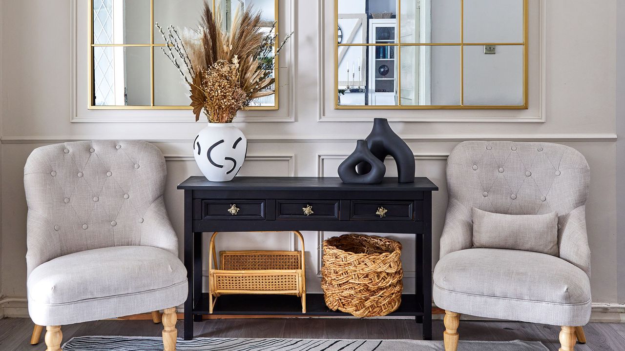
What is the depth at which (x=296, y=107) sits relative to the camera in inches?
96.3

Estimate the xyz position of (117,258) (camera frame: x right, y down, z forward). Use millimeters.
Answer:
(-802, 343, 1907)

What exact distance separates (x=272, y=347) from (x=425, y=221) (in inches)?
35.8

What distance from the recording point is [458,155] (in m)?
2.32

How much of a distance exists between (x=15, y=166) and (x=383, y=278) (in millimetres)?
2001

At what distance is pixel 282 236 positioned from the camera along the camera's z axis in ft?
8.20

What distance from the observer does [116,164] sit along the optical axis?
2279mm

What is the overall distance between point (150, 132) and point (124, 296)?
38.5 inches

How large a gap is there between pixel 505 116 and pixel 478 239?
71cm

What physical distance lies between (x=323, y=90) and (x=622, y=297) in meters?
1.93

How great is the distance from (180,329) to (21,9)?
185cm

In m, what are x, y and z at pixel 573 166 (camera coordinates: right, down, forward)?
(1.24, -0.04, 2.19)

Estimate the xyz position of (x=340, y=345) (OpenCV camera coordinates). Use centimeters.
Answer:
(13, 79, 215)

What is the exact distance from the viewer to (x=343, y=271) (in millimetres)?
2104

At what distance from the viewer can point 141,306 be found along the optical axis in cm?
181

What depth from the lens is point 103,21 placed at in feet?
7.95

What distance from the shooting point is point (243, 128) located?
2453 mm

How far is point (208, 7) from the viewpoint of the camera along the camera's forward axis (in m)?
2.28

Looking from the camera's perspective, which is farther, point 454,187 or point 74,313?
point 454,187

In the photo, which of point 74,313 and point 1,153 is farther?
point 1,153
